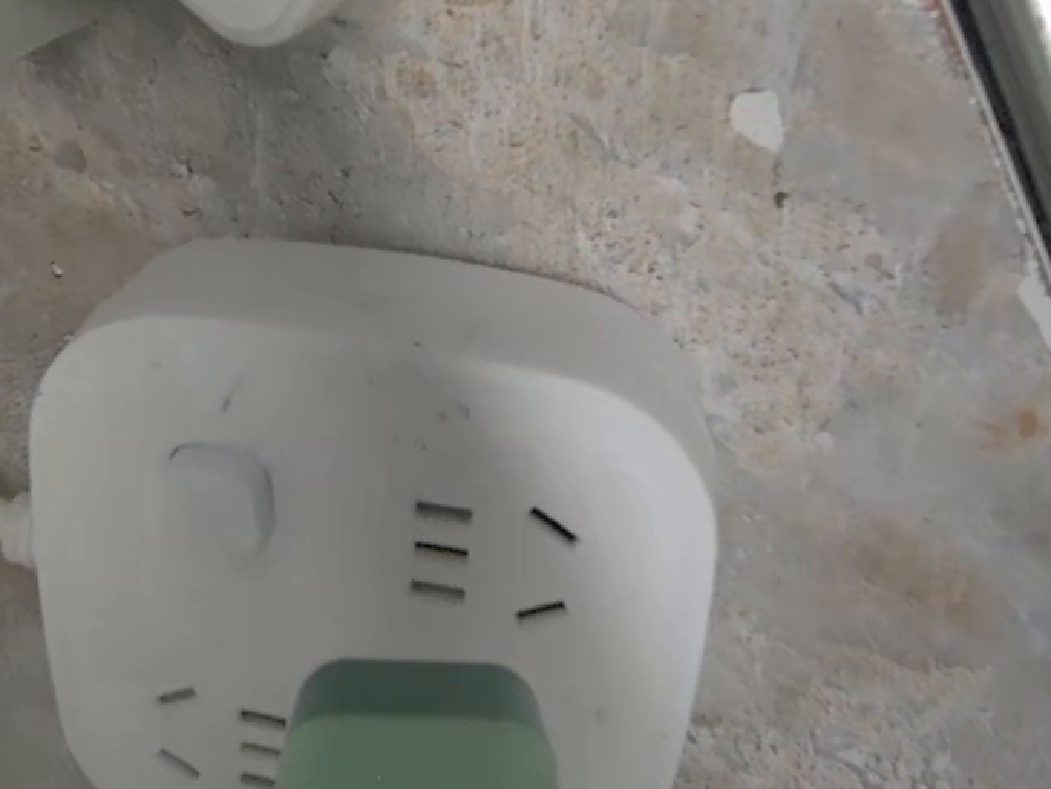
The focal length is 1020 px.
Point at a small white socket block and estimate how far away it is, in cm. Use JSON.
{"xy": [463, 415], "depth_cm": 13.0}
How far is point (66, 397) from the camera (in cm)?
14.1
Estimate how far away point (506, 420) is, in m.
0.129
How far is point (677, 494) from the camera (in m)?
0.129
